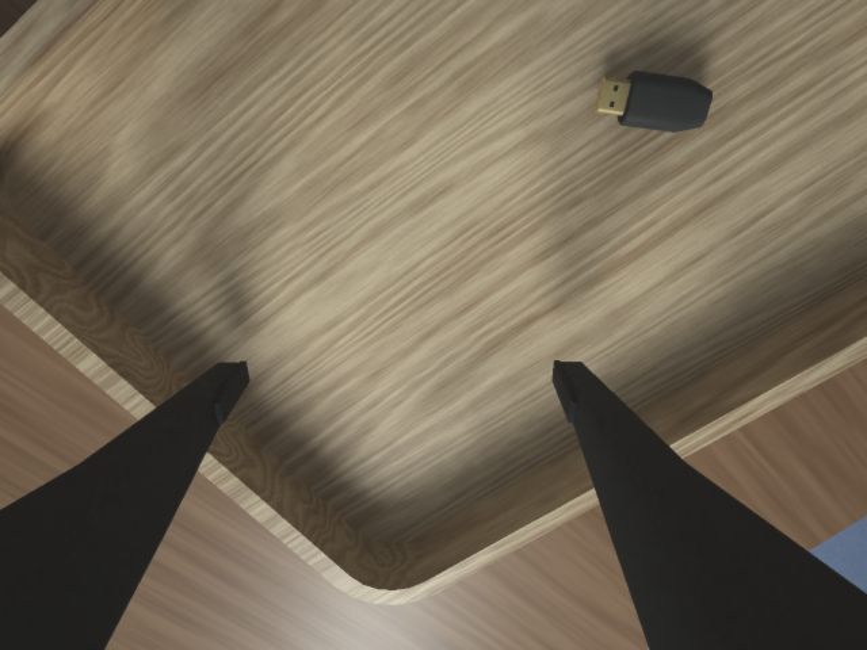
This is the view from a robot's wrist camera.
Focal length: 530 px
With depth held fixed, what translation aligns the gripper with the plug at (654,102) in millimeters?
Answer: It needs 64 millimetres to the right and 71 millimetres up.
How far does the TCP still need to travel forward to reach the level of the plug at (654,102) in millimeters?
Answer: Estimated 7 millimetres.
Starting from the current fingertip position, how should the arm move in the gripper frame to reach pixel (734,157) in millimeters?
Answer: 91 millimetres to the right, 57 millimetres up and 16 millimetres forward, gripper frame.
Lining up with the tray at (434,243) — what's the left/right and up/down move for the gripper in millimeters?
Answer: Shift it 10 millimetres to the right and 34 millimetres up.
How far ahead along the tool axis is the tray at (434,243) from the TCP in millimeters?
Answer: Close to 12 millimetres.
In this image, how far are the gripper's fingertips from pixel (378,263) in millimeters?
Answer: 31 millimetres away.
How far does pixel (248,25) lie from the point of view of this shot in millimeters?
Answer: Pixel (248,25) sits about 125 millimetres away.
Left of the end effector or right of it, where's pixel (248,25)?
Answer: Left, I think.
